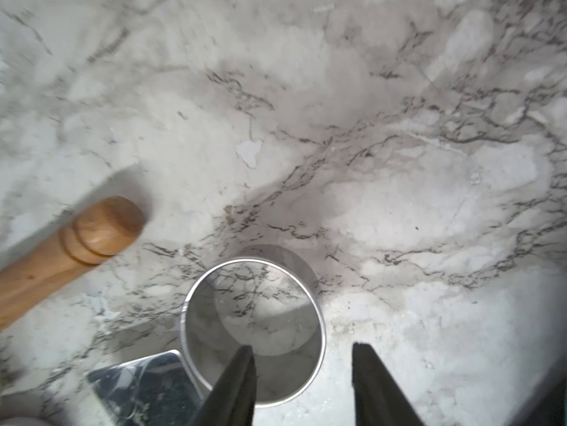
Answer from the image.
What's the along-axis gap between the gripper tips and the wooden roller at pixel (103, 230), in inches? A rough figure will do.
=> 2 in along the approach axis.
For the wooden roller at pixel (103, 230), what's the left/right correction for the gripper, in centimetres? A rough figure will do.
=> It comes to 10 cm left.
